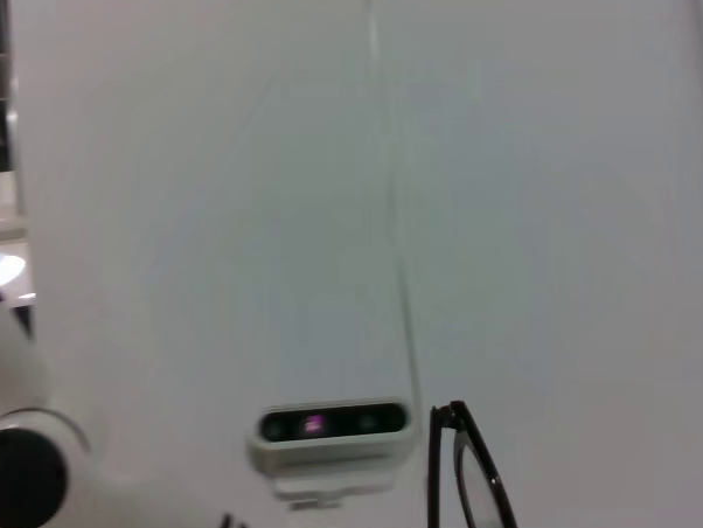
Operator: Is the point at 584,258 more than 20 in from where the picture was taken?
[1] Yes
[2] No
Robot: 1
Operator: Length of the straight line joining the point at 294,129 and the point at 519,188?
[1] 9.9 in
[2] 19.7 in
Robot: 1
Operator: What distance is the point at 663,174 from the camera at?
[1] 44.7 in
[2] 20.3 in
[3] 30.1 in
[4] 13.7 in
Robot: 3
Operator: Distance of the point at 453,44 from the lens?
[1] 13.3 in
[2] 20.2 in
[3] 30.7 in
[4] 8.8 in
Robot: 3
